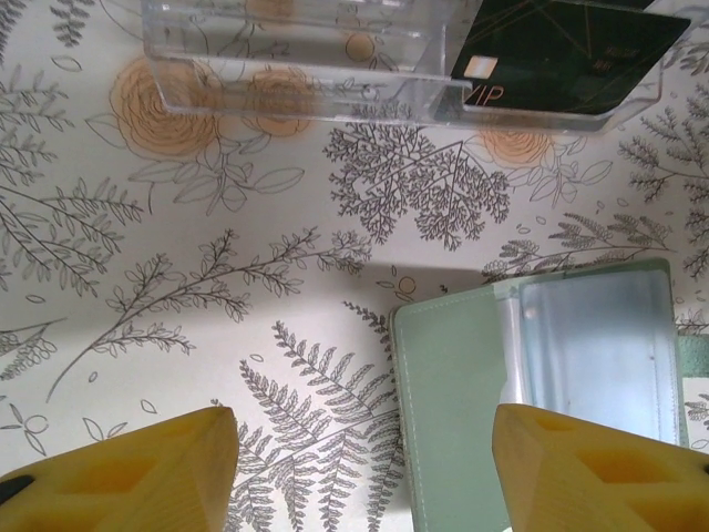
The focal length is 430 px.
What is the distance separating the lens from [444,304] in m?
0.19

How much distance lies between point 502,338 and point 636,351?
7.5 centimetres

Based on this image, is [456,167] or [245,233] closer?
[245,233]

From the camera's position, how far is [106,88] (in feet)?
0.51

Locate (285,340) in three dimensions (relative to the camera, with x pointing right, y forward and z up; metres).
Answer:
(-0.029, 0.172, -0.029)

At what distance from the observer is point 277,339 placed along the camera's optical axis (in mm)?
171

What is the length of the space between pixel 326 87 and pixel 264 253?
72mm

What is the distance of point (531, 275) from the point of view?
19.8 cm

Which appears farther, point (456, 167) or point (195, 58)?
point (456, 167)

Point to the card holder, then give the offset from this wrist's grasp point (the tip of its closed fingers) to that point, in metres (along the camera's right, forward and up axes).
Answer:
(465, 399), offset (0.046, 0.097, -0.024)

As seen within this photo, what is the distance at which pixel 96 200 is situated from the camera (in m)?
0.15

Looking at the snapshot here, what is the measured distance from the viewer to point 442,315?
188mm

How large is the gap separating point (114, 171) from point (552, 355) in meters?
0.20

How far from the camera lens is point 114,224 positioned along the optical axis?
0.16 m

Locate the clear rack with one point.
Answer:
(299,67)

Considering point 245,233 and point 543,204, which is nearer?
point 245,233

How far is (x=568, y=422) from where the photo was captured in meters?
0.08

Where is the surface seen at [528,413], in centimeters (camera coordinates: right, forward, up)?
(3.3, 8.3, -2.9)

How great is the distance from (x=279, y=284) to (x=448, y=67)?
0.344 feet
